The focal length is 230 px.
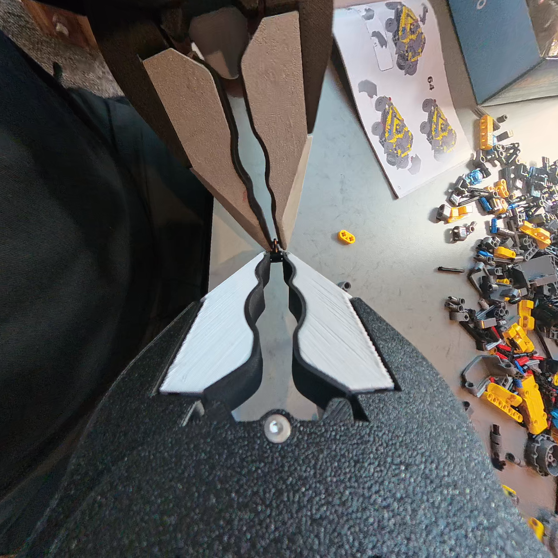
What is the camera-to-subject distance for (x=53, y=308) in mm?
127

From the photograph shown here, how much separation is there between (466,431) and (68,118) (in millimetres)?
253

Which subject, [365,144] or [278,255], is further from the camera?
[365,144]

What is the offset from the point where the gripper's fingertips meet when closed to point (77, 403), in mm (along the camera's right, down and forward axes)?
(-142, 102, 13)

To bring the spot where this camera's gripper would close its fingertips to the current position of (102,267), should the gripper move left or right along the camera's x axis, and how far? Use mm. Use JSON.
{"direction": "left", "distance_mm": 118}

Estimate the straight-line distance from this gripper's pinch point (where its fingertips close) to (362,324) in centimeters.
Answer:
8.1

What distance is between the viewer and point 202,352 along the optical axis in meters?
0.074

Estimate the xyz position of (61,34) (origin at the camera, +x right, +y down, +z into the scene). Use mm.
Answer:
(-664, -744, 713)

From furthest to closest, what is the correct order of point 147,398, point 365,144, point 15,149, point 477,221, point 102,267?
point 477,221, point 365,144, point 102,267, point 15,149, point 147,398

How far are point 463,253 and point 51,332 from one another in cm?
34.3

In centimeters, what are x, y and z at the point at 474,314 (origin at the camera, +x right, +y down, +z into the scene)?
(19.6, 3.5, 23.5)

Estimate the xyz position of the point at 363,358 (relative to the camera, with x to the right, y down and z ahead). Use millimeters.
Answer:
(26, 25, 72)

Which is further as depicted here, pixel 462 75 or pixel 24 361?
pixel 462 75

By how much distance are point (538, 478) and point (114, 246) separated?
1.537 ft

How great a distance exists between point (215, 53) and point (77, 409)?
0.240 metres

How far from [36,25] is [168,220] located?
1.074 m

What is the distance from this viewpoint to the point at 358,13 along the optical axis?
8.26 inches

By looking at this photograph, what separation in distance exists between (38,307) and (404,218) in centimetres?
27.6

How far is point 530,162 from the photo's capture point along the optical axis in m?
0.292

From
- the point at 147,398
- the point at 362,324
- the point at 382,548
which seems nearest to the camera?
the point at 382,548

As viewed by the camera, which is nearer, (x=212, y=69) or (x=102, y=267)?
(x=212, y=69)

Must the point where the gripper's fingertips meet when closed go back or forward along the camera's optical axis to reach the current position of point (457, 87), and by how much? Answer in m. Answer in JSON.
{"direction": "forward", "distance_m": 0.109}

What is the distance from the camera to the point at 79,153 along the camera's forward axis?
0.502ft

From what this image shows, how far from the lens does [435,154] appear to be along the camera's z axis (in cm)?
24.2

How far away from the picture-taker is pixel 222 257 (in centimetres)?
17.1

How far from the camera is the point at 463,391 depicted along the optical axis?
229 mm

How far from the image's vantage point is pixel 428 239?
232 mm
